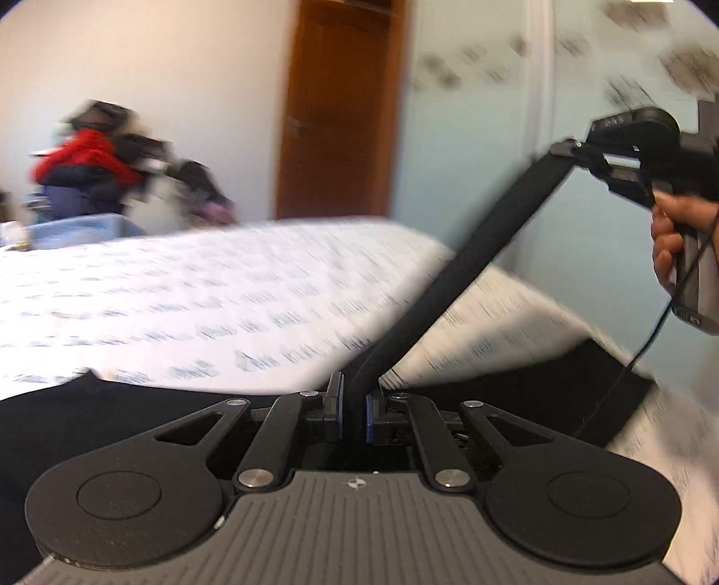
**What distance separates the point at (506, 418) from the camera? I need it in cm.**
8.5 centimeters

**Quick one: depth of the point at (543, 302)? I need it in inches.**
17.5 inches

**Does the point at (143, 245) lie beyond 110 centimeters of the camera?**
Nope

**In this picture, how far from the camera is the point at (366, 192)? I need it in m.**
2.693 meters

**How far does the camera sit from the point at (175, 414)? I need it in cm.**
18.9 centimeters

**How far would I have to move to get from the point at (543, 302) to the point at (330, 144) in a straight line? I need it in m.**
2.364 meters

